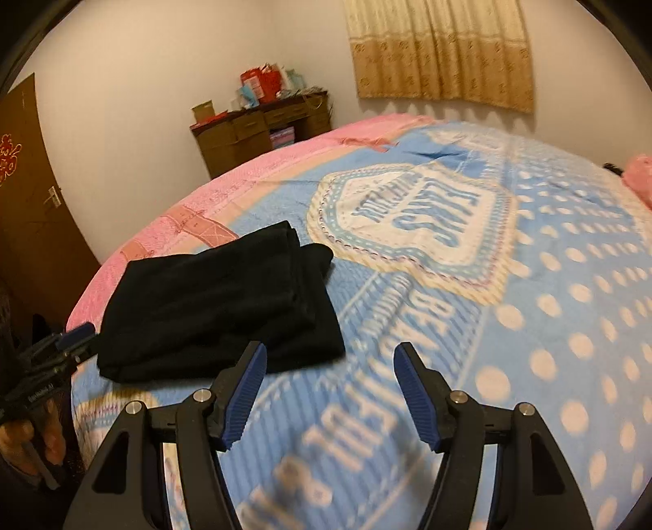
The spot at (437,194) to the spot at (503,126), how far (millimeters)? 1811 millimeters
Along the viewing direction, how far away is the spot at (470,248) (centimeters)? 25.9 centimeters
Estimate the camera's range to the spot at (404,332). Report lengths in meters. 0.199 meters
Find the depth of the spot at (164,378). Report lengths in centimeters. 19.3 centimeters
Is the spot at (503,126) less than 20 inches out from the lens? No
